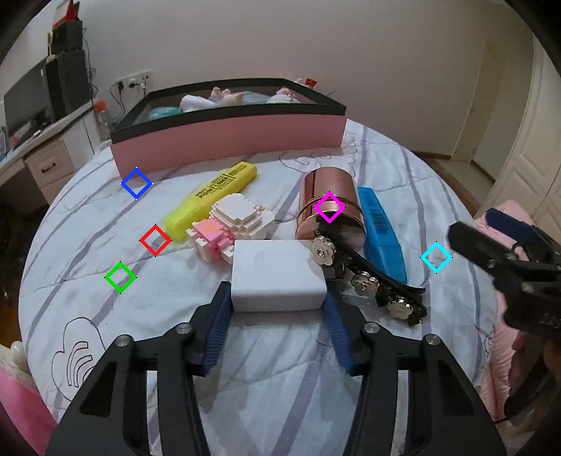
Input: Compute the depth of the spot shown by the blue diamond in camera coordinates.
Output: 19 centimeters
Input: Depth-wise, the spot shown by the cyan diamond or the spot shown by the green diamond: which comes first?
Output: the spot shown by the green diamond
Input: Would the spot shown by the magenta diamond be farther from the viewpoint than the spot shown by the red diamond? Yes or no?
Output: no
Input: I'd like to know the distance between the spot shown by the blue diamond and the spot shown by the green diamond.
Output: 11 centimeters
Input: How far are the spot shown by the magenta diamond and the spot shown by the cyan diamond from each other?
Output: 11 centimeters
